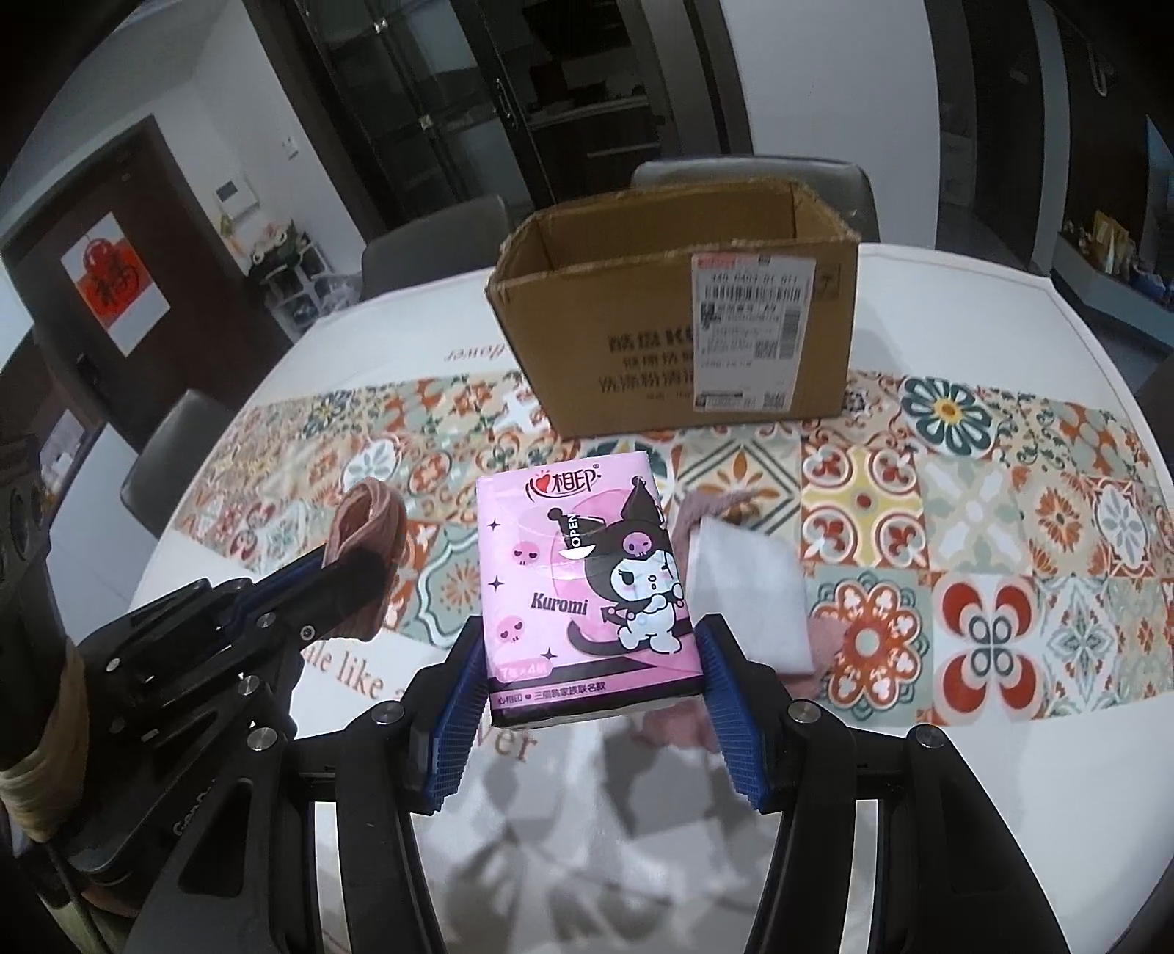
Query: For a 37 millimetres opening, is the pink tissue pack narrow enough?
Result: No.
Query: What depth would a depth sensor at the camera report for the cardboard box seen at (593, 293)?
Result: Roughly 249 millimetres.
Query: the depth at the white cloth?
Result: Roughly 232 millimetres.
